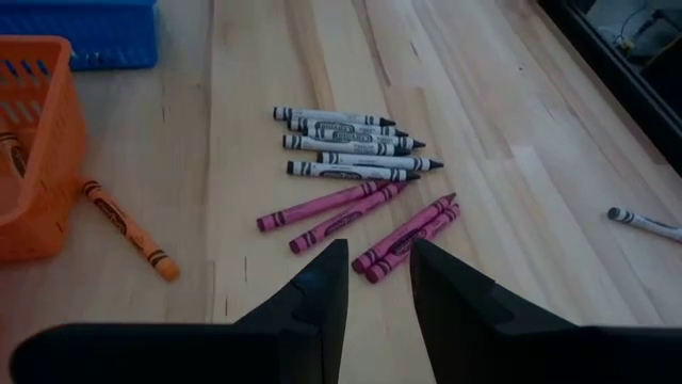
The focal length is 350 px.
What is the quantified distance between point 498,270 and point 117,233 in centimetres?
22.6

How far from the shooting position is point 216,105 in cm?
25.3

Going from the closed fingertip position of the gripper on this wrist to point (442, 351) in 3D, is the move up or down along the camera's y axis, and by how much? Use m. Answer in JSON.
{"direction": "down", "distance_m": 0.017}

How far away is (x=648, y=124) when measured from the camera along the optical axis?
32.4cm

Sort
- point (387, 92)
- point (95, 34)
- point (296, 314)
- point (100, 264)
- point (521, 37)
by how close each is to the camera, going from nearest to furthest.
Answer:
point (296, 314) < point (100, 264) < point (95, 34) < point (387, 92) < point (521, 37)

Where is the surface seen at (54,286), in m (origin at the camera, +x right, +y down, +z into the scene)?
(-0.144, 0.046, 0.170)

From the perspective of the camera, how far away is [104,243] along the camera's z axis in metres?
0.185

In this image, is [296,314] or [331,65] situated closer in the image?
[296,314]

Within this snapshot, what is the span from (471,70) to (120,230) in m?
0.316

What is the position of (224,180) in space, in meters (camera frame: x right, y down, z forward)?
(-0.076, -0.008, 0.220)

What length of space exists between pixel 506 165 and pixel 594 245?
0.082m

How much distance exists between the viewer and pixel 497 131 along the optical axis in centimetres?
29.1

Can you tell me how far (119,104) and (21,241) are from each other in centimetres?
12.3

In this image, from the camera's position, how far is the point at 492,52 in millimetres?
357

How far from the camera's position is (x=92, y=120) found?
0.227m

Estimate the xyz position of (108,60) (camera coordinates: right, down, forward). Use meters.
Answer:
(-0.168, -0.094, 0.244)

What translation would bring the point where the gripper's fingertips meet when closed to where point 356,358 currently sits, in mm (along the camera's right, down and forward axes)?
(-5, 66, 67)

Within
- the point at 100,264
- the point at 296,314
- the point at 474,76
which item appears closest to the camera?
the point at 296,314

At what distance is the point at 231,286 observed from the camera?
0.608ft

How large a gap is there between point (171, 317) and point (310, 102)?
0.175m

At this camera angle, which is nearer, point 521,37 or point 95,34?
point 95,34

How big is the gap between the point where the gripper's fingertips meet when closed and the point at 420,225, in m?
0.118

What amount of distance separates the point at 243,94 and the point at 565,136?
0.276 metres

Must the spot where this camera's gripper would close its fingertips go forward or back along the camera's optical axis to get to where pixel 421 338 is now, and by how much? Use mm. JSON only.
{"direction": "forward", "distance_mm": 78}

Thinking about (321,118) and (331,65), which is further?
(331,65)

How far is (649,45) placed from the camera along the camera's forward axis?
2.217 m

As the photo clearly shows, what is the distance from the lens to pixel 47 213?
0.157m
